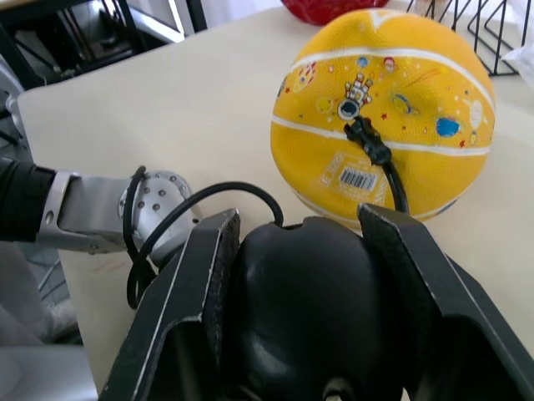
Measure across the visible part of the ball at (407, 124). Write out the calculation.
Actual span ≈ 14.7 cm
Endpoints: (276, 101), (490, 139)
Span in the image = √((490 − 276)² + (139 − 101)²) = 217 px
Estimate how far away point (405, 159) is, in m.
0.210
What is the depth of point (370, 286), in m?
0.069
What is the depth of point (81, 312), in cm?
29.9
